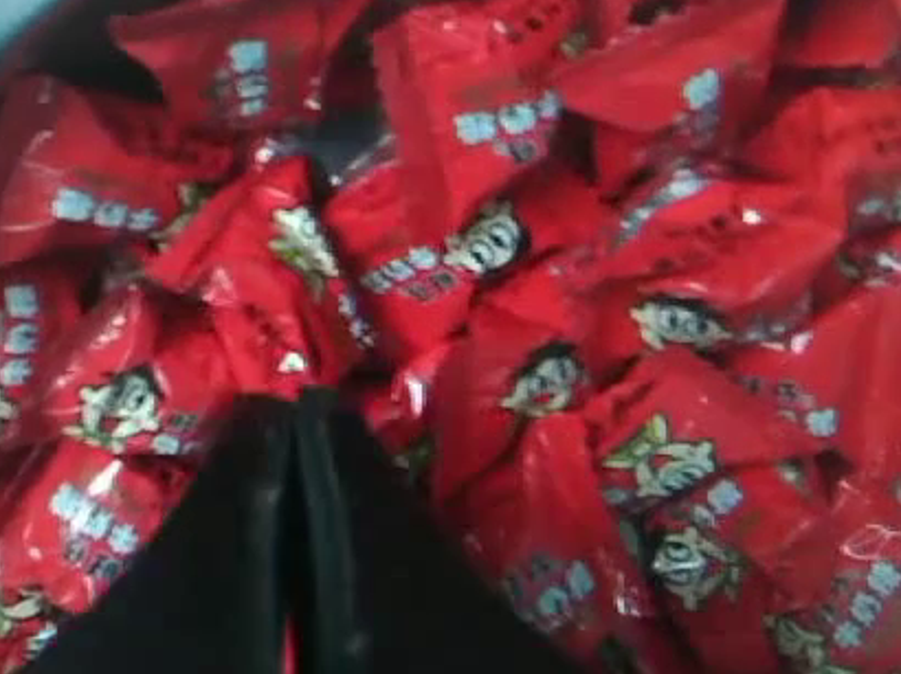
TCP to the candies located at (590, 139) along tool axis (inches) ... 1.2
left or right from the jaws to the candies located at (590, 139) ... right
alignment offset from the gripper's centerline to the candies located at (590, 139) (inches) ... 1.5 to the right, 1.1 up
